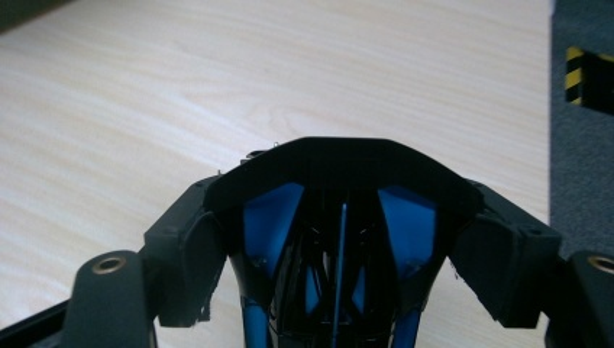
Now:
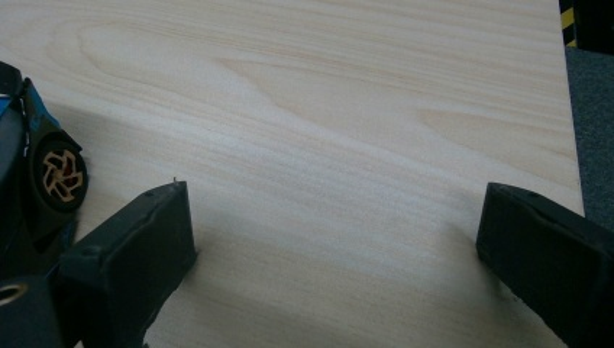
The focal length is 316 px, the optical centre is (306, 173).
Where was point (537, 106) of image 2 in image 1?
[531, 185]
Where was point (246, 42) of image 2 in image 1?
[377, 131]
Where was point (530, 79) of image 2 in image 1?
[529, 169]
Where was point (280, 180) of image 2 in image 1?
hidden
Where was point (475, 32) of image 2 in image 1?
[501, 138]
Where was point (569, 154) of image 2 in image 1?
[544, 212]
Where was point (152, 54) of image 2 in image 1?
[327, 133]
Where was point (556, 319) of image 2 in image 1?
on the gripper
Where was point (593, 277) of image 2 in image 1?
on the gripper
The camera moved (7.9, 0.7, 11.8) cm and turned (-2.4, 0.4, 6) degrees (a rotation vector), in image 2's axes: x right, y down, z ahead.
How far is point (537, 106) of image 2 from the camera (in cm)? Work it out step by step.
Same point in image 1: (531, 185)
Lens distortion: small
With the camera's turn undone = (531, 185) rotated by (2.4, -0.4, -6) degrees = (527, 148)
Shift in y = 148 - 106 = 42 px
Pixels from centre = 148 - 173 = -25 px
Depth = (focal length * move down - pixels from centre * move ahead) / shift = (316 * 0.7 - (-25) * 11.8) / 42 = (221.2 - (-295)) / 42 = 516.2 / 42 = 12.3 cm
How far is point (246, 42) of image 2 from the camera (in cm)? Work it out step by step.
Same point in image 1: (377, 131)
Lens distortion: small
With the camera's turn undone = (377, 131) rotated by (2.4, -0.4, -6) degrees = (370, 110)
Shift in x = 370 - 246 = 124 px
Pixels from centre = 370 - 306 = 64 px
Depth = (focal length * move right - pixels from centre * move ahead) / shift = (316 * 7.9 - 64 * 11.8) / 124 = (2496.4 - 755.2) / 124 = 1741.2 / 124 = 14.0 cm
